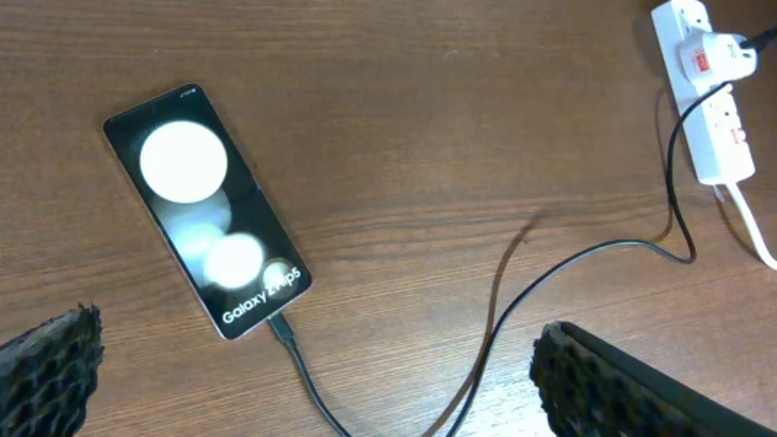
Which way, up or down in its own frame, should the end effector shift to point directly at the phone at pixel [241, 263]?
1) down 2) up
1) down
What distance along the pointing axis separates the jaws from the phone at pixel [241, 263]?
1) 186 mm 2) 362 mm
1) 186 mm
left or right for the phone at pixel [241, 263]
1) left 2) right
1) left
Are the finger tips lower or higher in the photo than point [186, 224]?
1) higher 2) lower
2) lower
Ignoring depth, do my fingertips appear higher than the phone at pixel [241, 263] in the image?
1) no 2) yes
1) no
